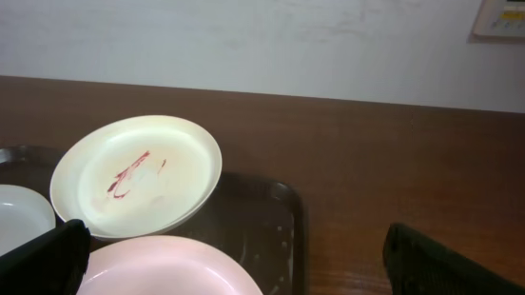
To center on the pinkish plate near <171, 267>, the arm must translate left.
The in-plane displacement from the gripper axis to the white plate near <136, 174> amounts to 11.8 cm left and 13.6 cm down.
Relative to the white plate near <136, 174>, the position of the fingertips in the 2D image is lower.
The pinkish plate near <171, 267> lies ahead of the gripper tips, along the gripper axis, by 11.6 cm.
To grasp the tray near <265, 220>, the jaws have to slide right.
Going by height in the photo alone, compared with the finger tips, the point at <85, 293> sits lower.
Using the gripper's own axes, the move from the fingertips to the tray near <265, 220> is 3.1 cm right, 15.8 cm down and 18.4 cm forward.
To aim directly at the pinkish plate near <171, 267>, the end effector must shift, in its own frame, down.
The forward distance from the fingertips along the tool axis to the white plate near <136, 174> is 23.5 cm.
